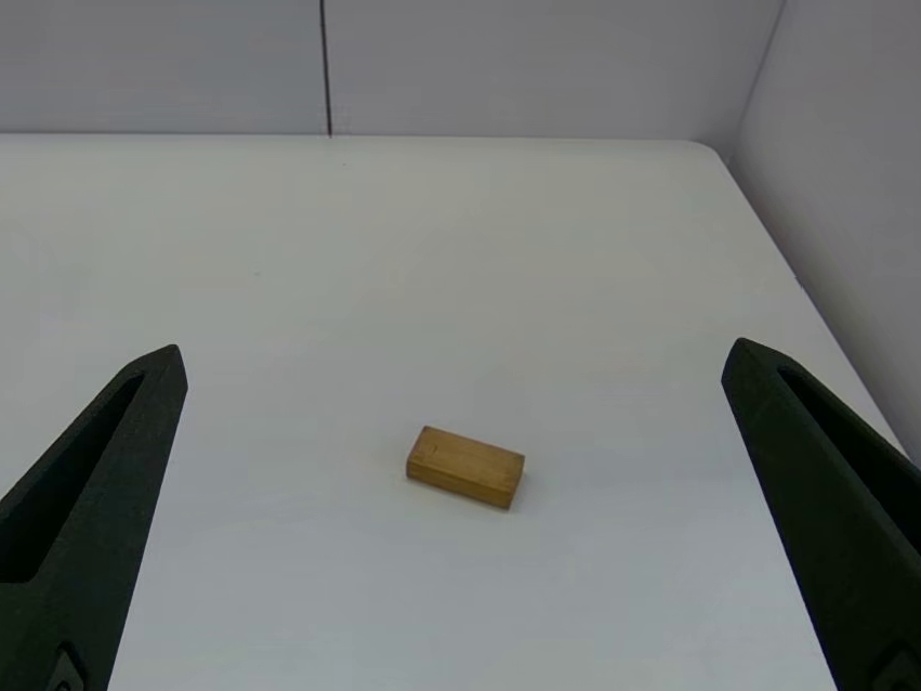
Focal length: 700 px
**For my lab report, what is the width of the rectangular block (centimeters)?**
3.0 cm.

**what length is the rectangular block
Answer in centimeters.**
5.7 cm.

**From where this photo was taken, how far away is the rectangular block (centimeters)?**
35.5 cm.

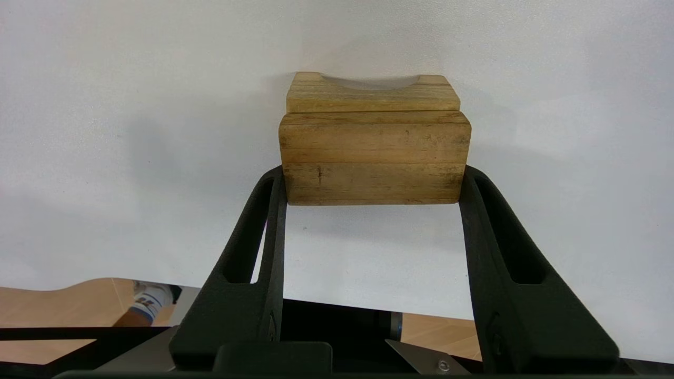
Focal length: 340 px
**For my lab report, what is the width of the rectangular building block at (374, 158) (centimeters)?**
3.5 cm.

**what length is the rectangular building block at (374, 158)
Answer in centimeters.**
6.7 cm.

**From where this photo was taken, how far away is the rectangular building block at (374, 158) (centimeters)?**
12.4 cm.

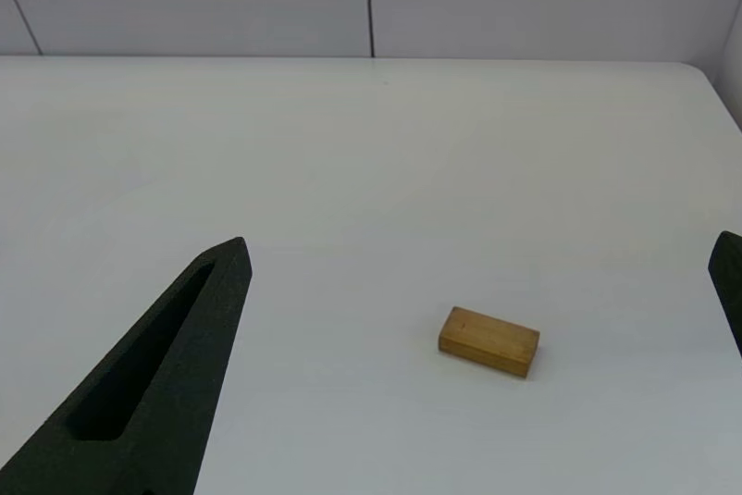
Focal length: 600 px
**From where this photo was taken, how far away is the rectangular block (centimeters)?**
35.5 cm.

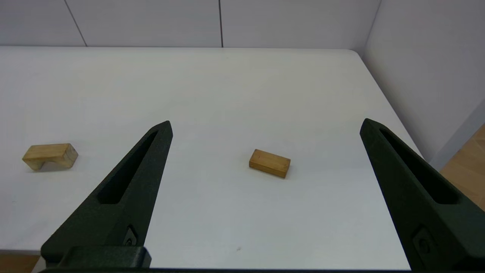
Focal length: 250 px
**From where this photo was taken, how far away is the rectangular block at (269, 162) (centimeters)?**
35.5 cm.

